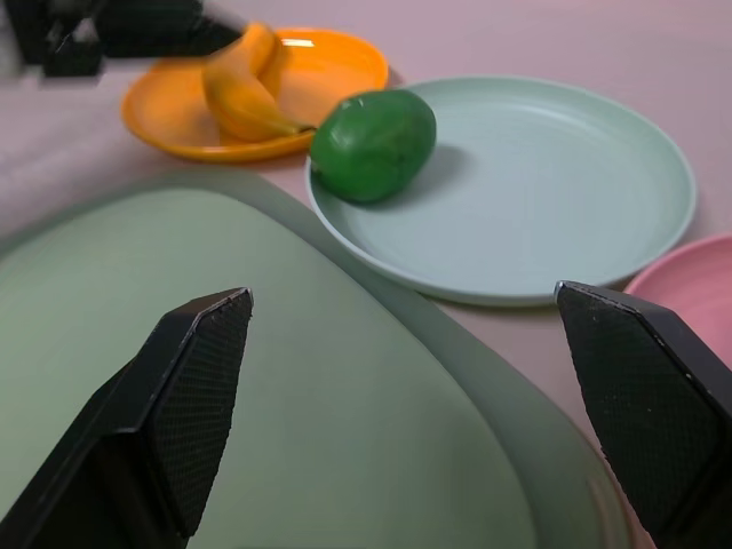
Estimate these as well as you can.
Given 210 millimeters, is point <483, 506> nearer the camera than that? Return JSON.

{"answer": true}

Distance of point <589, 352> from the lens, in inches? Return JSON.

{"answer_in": 3.5}

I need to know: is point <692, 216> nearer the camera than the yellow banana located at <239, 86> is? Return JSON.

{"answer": true}

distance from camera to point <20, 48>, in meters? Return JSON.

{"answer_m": 0.213}

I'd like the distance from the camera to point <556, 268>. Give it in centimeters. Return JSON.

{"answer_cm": 20.9}

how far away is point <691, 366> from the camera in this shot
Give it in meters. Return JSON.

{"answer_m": 0.063}

